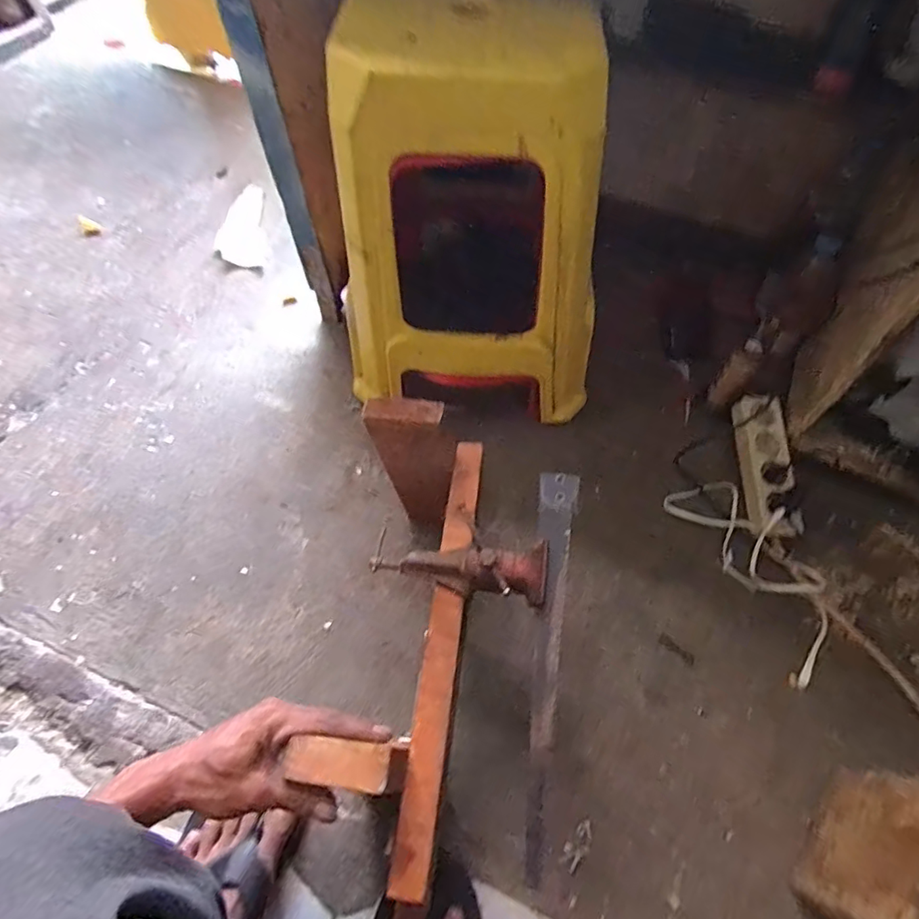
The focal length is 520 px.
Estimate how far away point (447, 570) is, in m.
0.48
